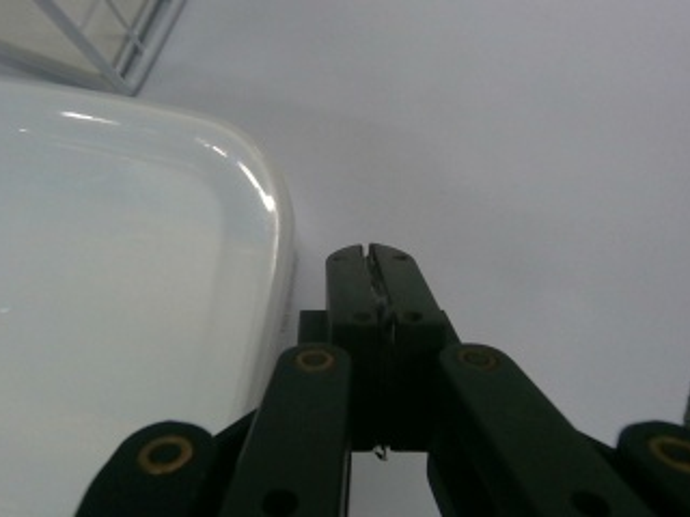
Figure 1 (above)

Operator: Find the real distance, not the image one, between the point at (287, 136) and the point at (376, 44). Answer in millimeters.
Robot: 53 millimetres.
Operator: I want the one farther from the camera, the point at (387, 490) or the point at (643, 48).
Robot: The point at (643, 48).
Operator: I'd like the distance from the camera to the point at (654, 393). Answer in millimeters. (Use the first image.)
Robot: 172 millimetres.
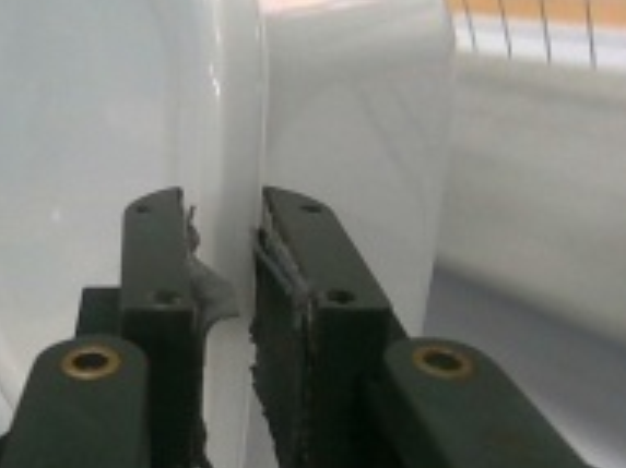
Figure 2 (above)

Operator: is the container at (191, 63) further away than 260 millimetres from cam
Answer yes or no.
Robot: No.
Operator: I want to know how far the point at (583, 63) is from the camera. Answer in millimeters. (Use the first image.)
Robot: 191 millimetres.
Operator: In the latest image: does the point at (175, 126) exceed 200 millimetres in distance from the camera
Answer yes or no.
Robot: No.
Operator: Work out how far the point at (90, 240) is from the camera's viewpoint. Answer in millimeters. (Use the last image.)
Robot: 156 millimetres.
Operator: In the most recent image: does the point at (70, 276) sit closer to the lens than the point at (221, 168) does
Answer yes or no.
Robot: No.
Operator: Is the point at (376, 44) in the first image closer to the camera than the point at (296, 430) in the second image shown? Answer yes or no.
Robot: No.
